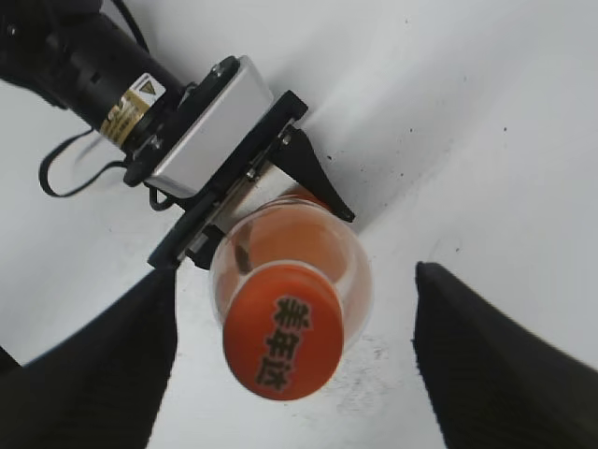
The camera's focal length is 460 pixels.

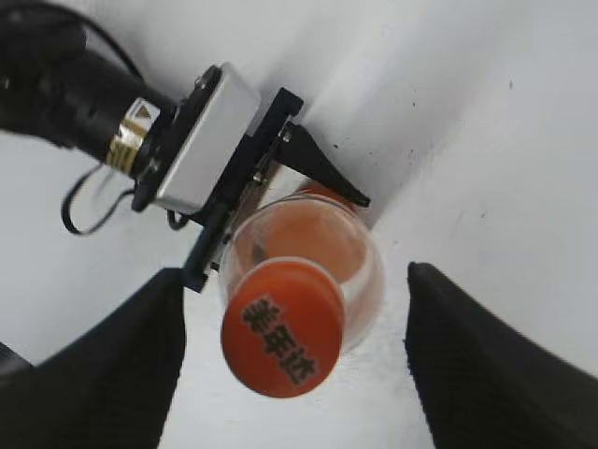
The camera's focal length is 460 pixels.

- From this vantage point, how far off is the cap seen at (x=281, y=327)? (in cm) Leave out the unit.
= 10.6
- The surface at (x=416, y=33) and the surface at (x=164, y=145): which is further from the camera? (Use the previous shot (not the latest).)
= surface at (x=416, y=33)
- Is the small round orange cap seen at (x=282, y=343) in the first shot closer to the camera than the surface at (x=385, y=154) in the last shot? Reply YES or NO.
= YES
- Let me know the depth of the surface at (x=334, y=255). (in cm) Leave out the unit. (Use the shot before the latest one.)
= 15.1
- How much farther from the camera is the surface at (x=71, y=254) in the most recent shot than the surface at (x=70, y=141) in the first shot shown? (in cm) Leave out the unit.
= 5.9
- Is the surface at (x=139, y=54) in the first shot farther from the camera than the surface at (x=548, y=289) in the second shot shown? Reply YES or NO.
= NO
